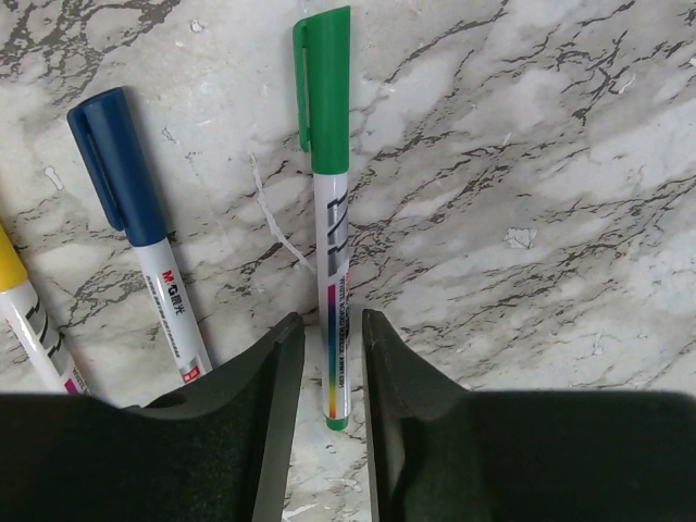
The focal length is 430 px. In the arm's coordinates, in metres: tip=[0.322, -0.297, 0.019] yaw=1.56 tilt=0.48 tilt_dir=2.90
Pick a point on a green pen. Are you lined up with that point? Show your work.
Green pen: at (334, 327)
Where the gripper would land: (331, 319)
Gap right in the image ≈ 0.001 m
Gap up in the image ≈ -0.001 m
Image right, in the arm's axes = (cos(yaw), sin(yaw)) = (cos(1.56), sin(1.56)) = (0.011, 1.000)
Image up, in the arm's axes = (-sin(yaw), cos(yaw)) = (-1.000, 0.011)
Move = gap right * image right + gap up * image up = 0.001 * (0.011, 1.000) + (-0.001) * (-1.000, 0.011) = (0.001, 0.001) m
Goal = tip + move = (0.322, -0.297) + (0.001, 0.001) = (0.323, -0.296) m
Distance to move = sqrt(0.001^2 + 0.001^2) = 0.001 m
Lined up (within 0.02 m)? 0.001 < 0.02, so yes
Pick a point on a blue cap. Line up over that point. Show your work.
Blue cap: at (114, 163)
Where the gripper would land: (331, 319)
Gap right in the image ≈ -0.057 m
Gap up in the image ≈ 0.056 m
Image right, in the arm's axes = (cos(yaw), sin(yaw)) = (cos(1.56), sin(1.56)) = (0.011, 1.000)
Image up, in the arm's axes = (-sin(yaw), cos(yaw)) = (-1.000, 0.011)
Move = gap right * image right + gap up * image up = -0.057 * (0.011, 1.000) + 0.056 * (-1.000, 0.011) = (-0.057, -0.056) m
Goal = tip + move = (0.322, -0.297) + (-0.057, -0.056) = (0.265, -0.353) m
Distance to move = sqrt((-0.057)^2 + (-0.056)^2) = 0.080 m
Lined up before moving (within 0.02 m)? 0.080 >= 0.02, so no
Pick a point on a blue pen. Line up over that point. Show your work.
Blue pen: at (175, 315)
Where the gripper would land: (331, 319)
Gap right in the image ≈ -0.049 m
Gap up in the image ≈ 0.008 m
Image right, in the arm's axes = (cos(yaw), sin(yaw)) = (cos(1.56), sin(1.56)) = (0.011, 1.000)
Image up, in the arm's axes = (-sin(yaw), cos(yaw)) = (-1.000, 0.011)
Move = gap right * image right + gap up * image up = -0.049 * (0.011, 1.000) + 0.008 * (-1.000, 0.011) = (-0.009, -0.049) m
Goal = tip + move = (0.322, -0.297) + (-0.009, -0.049) = (0.313, -0.346) m
Distance to move = sqrt((-0.009)^2 + (-0.049)^2) = 0.050 m
Lined up before moving (within 0.02 m)? 0.050 >= 0.02, so no
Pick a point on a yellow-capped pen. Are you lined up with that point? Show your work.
Yellow-capped pen: at (20, 295)
Where the gripper would land: (331, 319)
Gap right in the image ≈ -0.093 m
Gap up in the image ≈ 0.018 m
Image right, in the arm's axes = (cos(yaw), sin(yaw)) = (cos(1.56), sin(1.56)) = (0.011, 1.000)
Image up, in the arm's axes = (-sin(yaw), cos(yaw)) = (-1.000, 0.011)
Move = gap right * image right + gap up * image up = -0.093 * (0.011, 1.000) + 0.018 * (-1.000, 0.011) = (-0.019, -0.093) m
Goal = tip + move = (0.322, -0.297) + (-0.019, -0.093) = (0.303, -0.390) m
Distance to move = sqrt((-0.019)^2 + (-0.093)^2) = 0.095 m
Lined up (within 0.02 m)? 0.095 >= 0.02, so no
